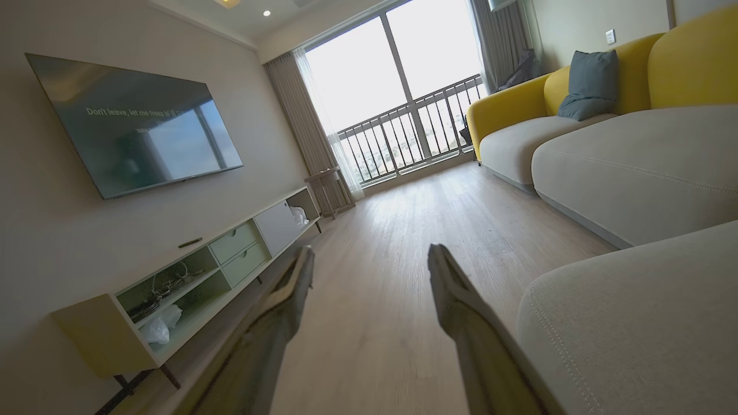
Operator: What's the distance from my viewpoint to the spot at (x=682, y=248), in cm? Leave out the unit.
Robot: 37.6
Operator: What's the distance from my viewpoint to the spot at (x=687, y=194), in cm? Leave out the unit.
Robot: 57.4
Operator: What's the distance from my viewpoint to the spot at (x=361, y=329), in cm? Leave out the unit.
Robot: 110.1
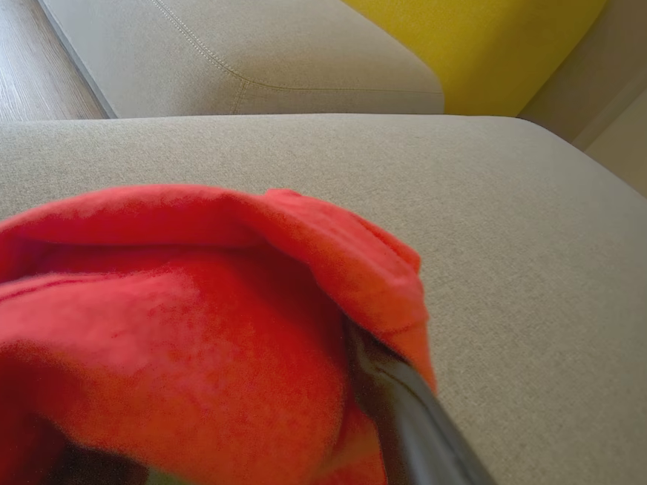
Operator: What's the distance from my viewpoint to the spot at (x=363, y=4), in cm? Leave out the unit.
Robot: 83.3
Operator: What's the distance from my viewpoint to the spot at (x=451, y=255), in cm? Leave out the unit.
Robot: 27.7
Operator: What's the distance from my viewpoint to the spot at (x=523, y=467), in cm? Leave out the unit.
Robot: 18.1
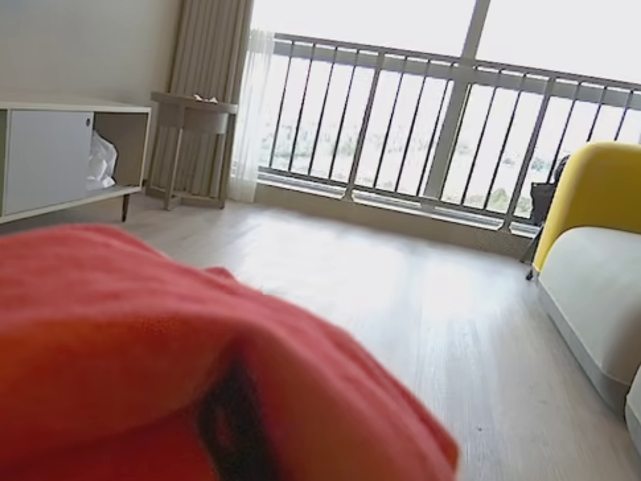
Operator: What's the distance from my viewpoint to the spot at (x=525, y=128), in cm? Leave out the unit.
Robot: 347.6
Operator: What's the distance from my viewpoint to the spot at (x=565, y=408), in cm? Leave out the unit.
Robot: 167.8
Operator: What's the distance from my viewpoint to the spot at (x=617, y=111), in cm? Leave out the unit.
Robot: 338.3
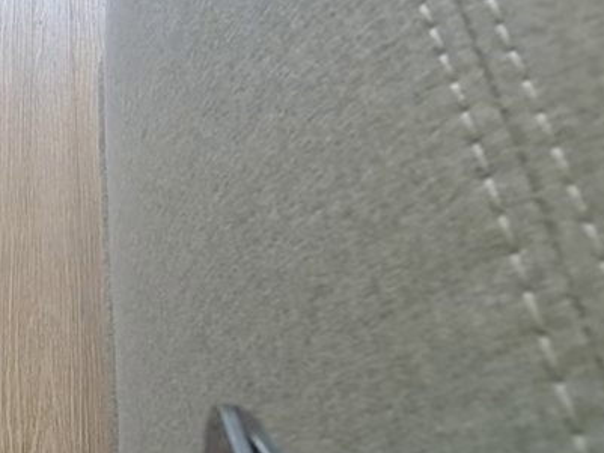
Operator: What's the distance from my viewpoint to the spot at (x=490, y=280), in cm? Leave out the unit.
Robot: 12.9
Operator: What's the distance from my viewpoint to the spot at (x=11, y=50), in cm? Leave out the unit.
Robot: 60.7
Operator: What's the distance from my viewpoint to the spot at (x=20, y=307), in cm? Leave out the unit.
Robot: 46.4
